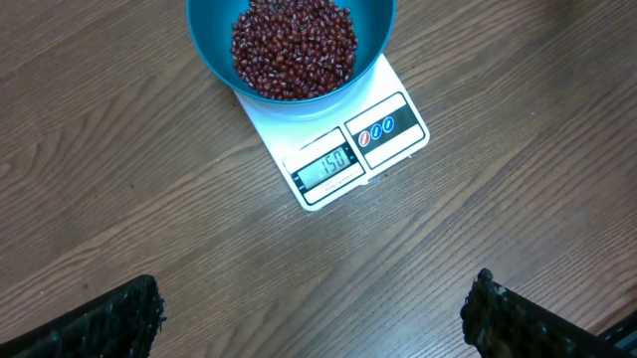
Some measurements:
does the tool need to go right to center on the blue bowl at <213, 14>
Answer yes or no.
no
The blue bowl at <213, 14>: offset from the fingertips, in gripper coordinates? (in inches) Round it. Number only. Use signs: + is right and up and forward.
[-4, 3, 10]
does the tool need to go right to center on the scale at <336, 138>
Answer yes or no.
yes
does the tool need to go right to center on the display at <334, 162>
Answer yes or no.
yes
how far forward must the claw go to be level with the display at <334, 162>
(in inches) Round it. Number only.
9
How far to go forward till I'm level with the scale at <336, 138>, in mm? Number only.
244
